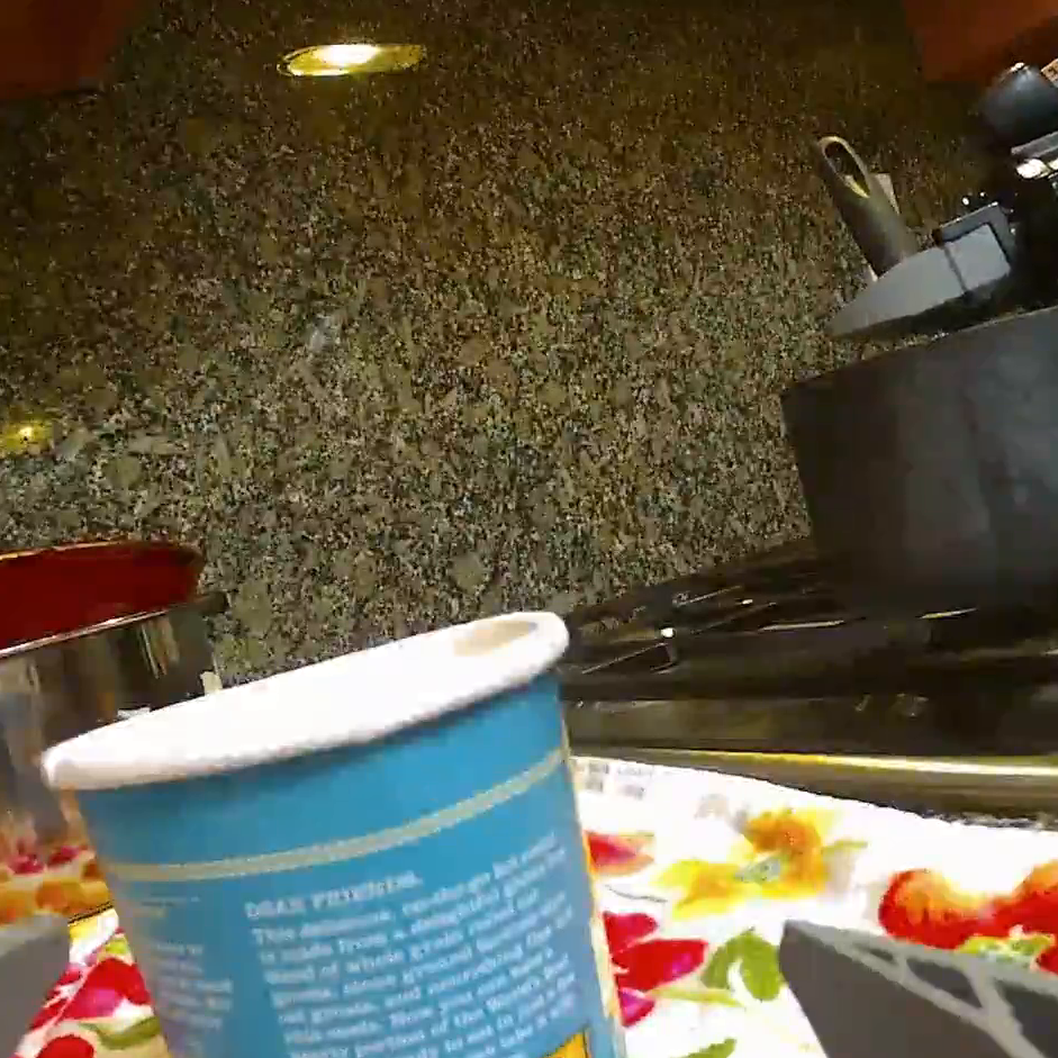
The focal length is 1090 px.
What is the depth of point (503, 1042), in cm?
15.1
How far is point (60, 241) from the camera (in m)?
0.69
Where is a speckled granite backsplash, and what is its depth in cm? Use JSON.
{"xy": [445, 340], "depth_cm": 81.6}
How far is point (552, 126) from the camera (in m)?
0.88
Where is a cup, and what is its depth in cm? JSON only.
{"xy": [345, 867], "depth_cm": 14.3}
